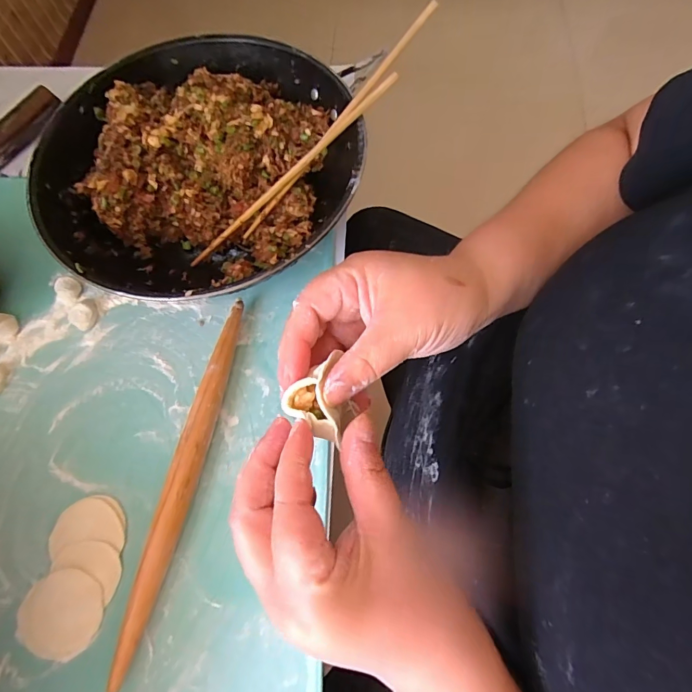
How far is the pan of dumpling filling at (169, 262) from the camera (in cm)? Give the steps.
Edges: (29, 167), (362, 167)
Real size ~ 35.1 cm
Size in pixels = 362 - 29 = 333 px
Focal length ~ 400 px
Depth = focal length * real size / size in pixels = 400 * 35.1 / 333 = 42.2 cm
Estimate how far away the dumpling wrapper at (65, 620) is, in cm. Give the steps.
Edges: (63, 568), (63, 662)
Real size ~ 7.7 cm
Size in pixels = 662 - 568 = 94 px
Depth = focal length * real size / size in pixels = 400 * 7.7 / 94 = 32.8 cm
